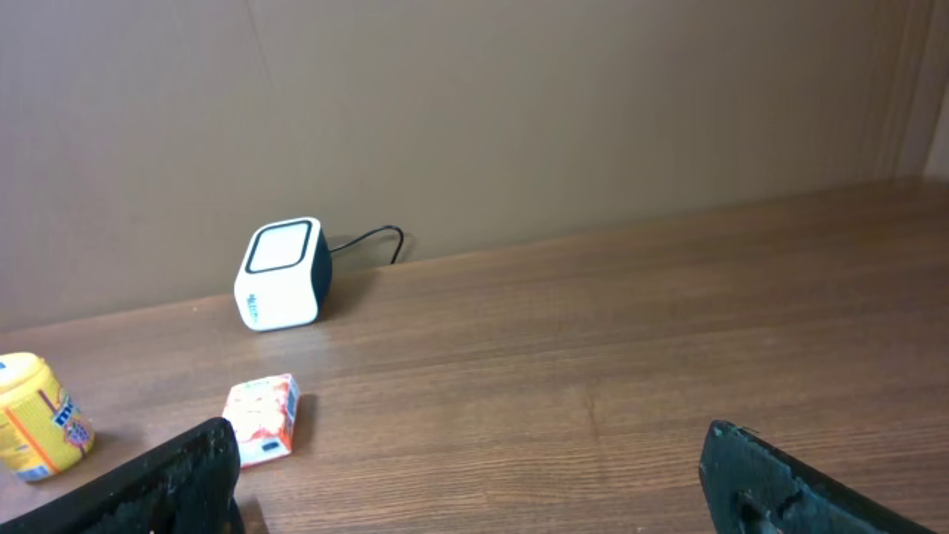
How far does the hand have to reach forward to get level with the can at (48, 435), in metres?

0.21 metres

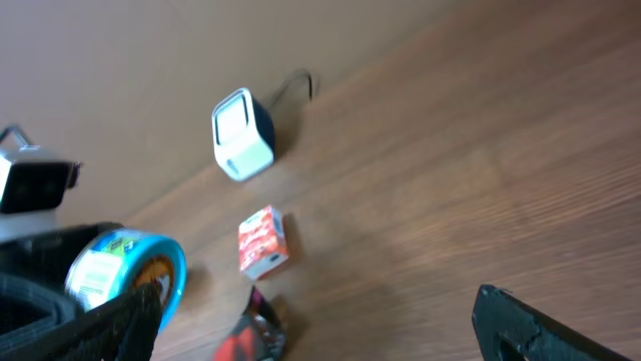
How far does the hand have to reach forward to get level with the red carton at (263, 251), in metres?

0.21 metres

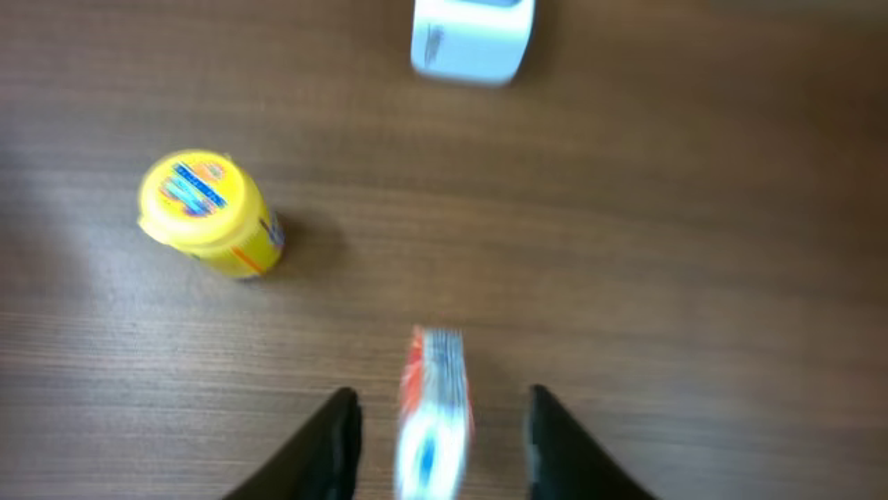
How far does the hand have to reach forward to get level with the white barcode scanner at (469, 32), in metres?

0.30 metres

